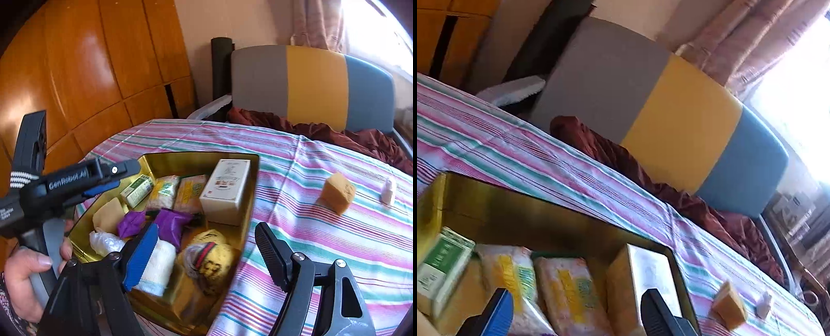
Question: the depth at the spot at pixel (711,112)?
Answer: Its depth is about 102.2 cm.

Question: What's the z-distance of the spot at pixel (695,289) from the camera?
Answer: It's roughly 35.5 cm from the lens.

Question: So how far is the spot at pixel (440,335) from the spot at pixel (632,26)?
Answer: Roughly 130.6 cm.

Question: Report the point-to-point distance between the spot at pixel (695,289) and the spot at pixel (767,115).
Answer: Somewhere around 133.5 cm.

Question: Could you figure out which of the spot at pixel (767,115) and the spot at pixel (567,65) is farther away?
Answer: That's the spot at pixel (767,115).

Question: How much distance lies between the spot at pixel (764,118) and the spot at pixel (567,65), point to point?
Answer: ~111.5 cm

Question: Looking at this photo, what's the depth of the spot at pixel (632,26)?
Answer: Looks like 112.1 cm.

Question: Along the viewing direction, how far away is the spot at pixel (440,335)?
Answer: Its depth is about 9.9 cm.

